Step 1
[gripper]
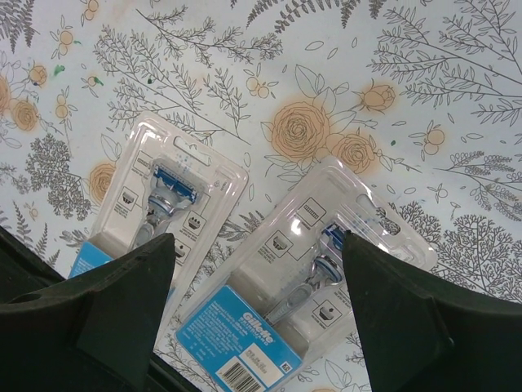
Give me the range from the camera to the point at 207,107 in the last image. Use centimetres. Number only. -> 24.2
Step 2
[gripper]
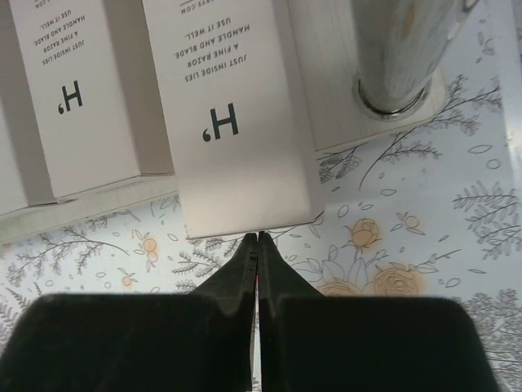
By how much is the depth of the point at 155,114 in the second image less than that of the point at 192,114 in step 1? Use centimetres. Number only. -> 9.2
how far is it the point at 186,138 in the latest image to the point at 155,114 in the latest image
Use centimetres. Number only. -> 3.5
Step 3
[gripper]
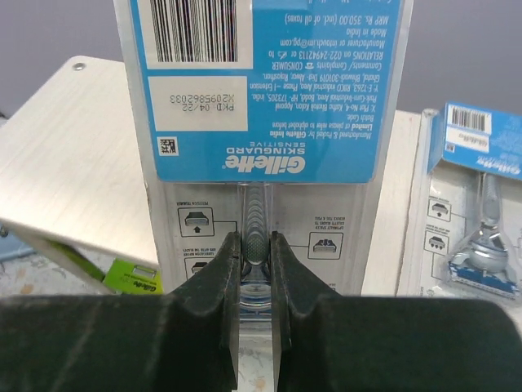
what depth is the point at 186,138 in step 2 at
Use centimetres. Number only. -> 13.2
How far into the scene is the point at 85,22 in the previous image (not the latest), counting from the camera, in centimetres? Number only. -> 14.5
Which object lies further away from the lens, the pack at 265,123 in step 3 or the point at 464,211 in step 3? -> point at 464,211 in step 3
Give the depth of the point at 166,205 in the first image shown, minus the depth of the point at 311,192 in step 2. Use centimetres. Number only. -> 12.5
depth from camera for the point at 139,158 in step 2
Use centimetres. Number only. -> 14.4
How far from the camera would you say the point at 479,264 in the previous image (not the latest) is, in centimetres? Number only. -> 18.9
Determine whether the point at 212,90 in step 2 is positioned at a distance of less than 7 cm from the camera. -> No.
